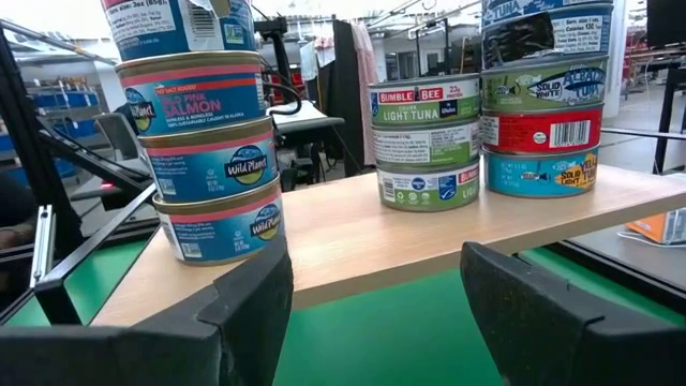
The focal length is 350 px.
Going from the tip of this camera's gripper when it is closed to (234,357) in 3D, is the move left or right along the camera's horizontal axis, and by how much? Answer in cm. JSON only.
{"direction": "left", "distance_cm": 3.1}

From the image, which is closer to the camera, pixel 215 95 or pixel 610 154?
pixel 215 95

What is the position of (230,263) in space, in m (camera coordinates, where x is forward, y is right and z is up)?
(0.222, -0.074, -0.045)

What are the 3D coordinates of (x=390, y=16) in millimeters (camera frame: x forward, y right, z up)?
(4905, 623, 2485)

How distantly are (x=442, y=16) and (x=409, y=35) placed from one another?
20.28 inches

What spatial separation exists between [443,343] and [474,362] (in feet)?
0.114

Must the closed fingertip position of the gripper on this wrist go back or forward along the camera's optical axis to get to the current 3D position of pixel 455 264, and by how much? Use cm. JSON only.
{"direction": "forward", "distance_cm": 9.4}

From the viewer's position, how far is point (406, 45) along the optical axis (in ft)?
16.719

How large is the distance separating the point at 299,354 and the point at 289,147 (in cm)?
89.7

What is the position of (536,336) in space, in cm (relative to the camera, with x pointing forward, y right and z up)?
(7.1, 3.9, -3.0)

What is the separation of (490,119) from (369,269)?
16.1 cm

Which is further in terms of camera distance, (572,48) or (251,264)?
(572,48)

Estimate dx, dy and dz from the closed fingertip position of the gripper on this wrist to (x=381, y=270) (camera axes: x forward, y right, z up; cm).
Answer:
(8.4, 0.8, -2.5)

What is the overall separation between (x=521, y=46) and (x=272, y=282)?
9.35 inches

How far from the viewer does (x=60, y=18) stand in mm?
3940

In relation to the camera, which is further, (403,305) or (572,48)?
(403,305)

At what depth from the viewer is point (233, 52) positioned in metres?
0.196

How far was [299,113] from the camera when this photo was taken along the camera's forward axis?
1.333 meters

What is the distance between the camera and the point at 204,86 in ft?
0.625

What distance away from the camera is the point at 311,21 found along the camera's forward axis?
477.5cm

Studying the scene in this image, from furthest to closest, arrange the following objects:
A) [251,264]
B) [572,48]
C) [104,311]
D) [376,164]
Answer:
[376,164] → [572,48] → [104,311] → [251,264]

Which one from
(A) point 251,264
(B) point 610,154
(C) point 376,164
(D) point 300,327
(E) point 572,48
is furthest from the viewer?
(B) point 610,154

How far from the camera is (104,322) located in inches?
6.90

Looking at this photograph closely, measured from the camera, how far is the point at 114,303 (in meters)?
0.191

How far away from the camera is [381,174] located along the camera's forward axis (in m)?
0.281

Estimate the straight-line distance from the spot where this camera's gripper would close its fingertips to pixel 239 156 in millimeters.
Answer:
132

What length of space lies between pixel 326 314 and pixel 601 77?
34.0 cm
